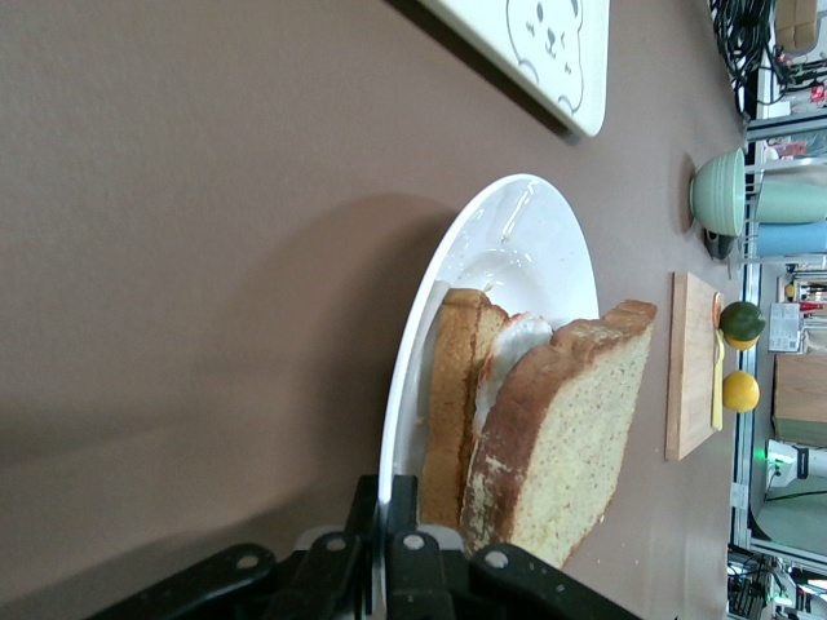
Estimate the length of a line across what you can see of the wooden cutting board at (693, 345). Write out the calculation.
True size ≈ 23.5 cm
Opposite edges: (689, 452), (696, 276)
Size in the image = √((696 − 689)² + (452 − 276)²) = 176 px
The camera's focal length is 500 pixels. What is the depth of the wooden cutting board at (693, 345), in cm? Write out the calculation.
Distance = focal length × true size / size in the image = 500 × 23.5 / 176 = 66.8 cm
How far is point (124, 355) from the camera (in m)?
0.13
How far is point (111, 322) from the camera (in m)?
0.12
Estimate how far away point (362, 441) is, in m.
0.20
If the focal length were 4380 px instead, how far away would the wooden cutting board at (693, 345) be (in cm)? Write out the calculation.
Distance = focal length × true size / size in the image = 4380 × 23.5 / 176 = 584.8 cm
